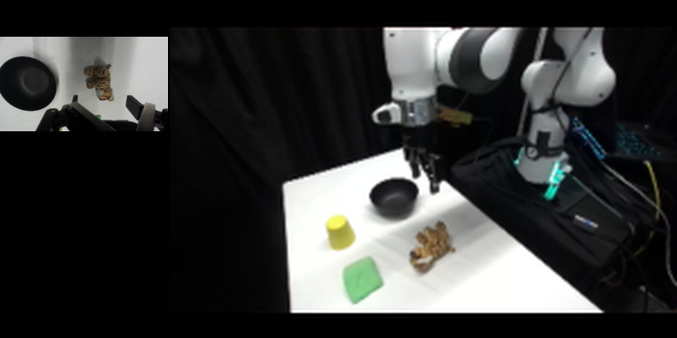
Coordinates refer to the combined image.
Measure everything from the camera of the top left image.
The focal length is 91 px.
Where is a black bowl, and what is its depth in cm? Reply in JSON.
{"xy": [28, 82], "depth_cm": 33.5}
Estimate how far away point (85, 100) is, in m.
0.376
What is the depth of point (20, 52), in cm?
30.7
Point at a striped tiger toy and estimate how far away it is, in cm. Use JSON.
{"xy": [100, 82], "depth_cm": 28.2}
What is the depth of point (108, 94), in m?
0.320
